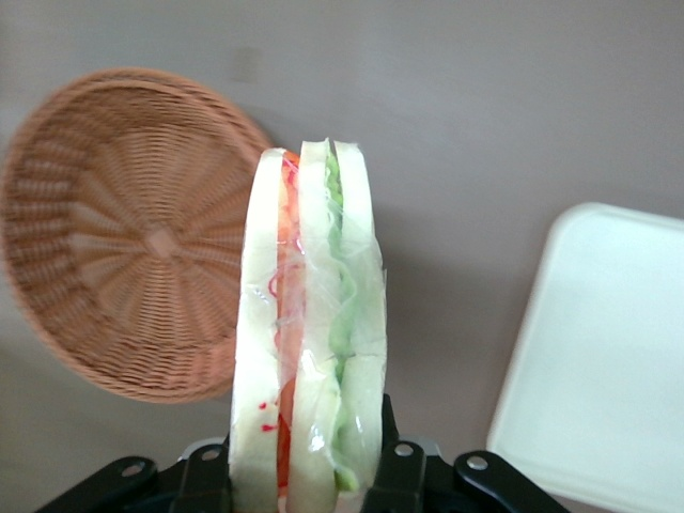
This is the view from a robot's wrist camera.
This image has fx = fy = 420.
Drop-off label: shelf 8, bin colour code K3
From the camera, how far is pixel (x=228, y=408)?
43.8 centimetres

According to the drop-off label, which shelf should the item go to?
Shelf 8

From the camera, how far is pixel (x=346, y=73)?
36.1 centimetres

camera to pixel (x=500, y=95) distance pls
34.6 centimetres

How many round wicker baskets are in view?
Just one

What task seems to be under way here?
A gripper is picking up or moving a wrapped sandwich.

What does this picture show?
A black gripper holds a wrapped sandwich above a grey surface, with a round woven basket on the left and a pale rectangular tray on the right.

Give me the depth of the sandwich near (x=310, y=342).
13.1 centimetres

